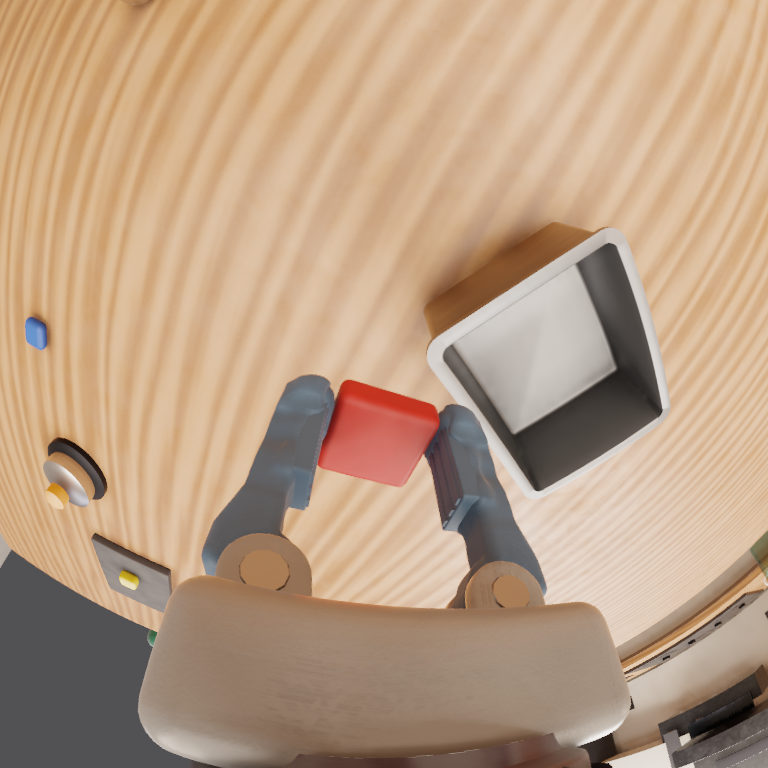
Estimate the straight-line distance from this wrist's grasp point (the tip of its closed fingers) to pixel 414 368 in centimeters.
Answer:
17.9

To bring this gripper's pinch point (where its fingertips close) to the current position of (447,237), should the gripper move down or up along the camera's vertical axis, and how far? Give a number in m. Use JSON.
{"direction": "up", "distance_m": 0.118}

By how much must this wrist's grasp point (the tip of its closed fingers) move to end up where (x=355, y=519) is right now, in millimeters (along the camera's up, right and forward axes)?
(-145, -32, 275)

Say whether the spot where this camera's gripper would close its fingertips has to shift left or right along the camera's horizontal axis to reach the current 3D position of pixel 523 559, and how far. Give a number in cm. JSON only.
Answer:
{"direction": "right", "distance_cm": 3.4}

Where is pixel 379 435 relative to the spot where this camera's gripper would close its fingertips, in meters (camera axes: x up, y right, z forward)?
(-0.004, 0.000, -0.008)

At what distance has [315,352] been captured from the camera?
290mm

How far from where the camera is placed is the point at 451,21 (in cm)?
15.8

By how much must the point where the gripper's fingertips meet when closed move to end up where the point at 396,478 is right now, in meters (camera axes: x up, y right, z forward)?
(-0.022, 0.005, 0.003)

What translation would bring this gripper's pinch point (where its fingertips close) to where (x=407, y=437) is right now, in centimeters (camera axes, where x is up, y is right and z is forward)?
(-0.5, 0.9, -0.7)

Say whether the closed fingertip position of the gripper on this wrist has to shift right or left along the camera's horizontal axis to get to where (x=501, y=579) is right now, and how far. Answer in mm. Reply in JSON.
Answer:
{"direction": "right", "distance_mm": 26}

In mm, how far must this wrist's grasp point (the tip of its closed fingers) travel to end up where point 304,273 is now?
174

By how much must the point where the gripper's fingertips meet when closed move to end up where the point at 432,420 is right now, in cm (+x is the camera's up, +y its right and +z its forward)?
(0.0, 1.6, -0.9)

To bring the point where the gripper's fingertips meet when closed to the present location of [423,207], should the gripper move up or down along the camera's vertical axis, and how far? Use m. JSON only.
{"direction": "up", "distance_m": 0.136}

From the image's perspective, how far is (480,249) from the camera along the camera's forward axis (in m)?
0.248

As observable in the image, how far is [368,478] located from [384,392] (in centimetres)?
3.3

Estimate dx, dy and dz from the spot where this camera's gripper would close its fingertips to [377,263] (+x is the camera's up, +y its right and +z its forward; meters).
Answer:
(0.100, -0.004, 0.131)

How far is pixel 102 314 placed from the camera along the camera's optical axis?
0.871 feet

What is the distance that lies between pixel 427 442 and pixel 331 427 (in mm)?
32

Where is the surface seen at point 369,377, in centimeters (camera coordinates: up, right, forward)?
(0.5, -1.2, 30.2)

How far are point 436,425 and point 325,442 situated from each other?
1.44 inches
